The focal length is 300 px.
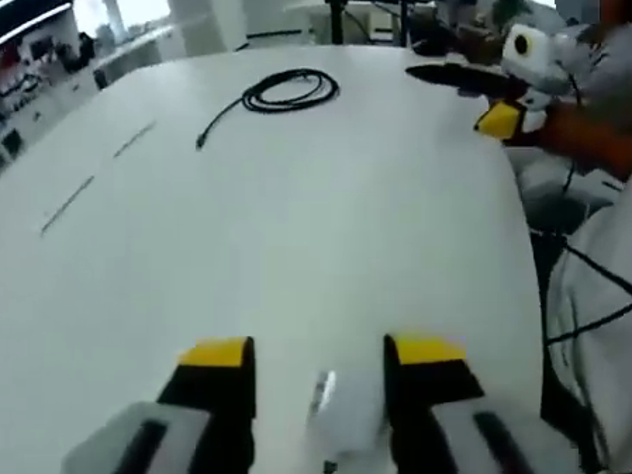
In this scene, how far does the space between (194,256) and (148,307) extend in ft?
0.21

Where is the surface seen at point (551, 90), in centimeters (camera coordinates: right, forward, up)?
(25.4, 21.1, 14.5)

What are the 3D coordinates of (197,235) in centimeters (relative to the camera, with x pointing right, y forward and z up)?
(-11.3, 26.8, -0.1)

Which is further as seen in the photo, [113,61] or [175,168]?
[113,61]

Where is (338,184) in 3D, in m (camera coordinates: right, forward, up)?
(0.023, 0.294, 0.052)

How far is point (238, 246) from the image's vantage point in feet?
0.83

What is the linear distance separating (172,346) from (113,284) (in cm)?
10.2

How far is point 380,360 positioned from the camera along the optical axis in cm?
17.8

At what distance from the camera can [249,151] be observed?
355 millimetres

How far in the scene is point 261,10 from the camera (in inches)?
151.56

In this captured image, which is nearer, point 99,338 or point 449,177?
point 99,338

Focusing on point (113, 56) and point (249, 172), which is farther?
point (113, 56)

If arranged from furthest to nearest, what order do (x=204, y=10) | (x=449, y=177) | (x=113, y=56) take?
(x=204, y=10)
(x=113, y=56)
(x=449, y=177)

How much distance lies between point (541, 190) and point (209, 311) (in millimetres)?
518

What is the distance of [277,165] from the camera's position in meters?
0.33

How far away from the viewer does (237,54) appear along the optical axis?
29.38 inches

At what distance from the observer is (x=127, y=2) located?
3216mm

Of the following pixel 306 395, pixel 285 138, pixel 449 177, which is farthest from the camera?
pixel 285 138

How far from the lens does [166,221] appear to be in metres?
0.28

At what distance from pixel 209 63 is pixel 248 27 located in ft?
15.46

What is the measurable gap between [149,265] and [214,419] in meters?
0.23

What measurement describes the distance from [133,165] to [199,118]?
5.58 inches

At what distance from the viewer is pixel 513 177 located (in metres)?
0.27
